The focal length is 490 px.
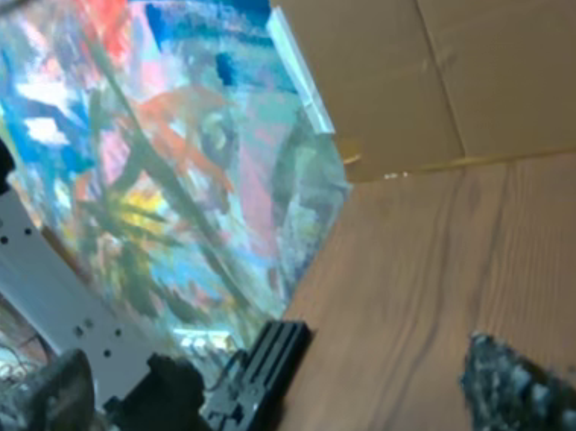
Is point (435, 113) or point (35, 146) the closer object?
point (435, 113)

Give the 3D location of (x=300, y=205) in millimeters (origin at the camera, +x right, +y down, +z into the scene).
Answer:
(23, -21, 1022)

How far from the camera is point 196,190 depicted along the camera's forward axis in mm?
1138

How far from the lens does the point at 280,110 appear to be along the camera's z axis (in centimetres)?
90.5

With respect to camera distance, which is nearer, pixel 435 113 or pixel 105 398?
pixel 105 398

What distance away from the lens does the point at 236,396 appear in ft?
1.810

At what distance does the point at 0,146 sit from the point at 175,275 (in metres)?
1.024

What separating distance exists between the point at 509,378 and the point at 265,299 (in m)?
1.193

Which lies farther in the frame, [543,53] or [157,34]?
[157,34]

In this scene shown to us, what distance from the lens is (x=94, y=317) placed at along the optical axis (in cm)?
41.3

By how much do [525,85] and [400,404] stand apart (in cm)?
46.4

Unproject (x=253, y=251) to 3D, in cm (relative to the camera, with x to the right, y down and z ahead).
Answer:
(-8.4, 8.4, 117.1)

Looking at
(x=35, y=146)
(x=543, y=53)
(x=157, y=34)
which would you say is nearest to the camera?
(x=543, y=53)

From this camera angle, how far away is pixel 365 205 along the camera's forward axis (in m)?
0.827

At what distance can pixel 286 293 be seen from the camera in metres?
1.200

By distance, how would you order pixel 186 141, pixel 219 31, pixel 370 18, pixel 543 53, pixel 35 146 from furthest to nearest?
pixel 35 146 → pixel 186 141 → pixel 219 31 → pixel 370 18 → pixel 543 53

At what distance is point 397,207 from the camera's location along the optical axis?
0.783 meters

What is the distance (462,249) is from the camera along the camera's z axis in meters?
0.641

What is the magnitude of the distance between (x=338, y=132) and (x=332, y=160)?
2.68 inches

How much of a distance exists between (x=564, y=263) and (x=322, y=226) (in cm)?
52.7

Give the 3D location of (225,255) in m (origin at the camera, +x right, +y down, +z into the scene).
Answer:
(-0.157, 0.100, 1.227)

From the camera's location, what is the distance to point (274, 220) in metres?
1.083

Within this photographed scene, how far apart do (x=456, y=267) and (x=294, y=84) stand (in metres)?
0.431
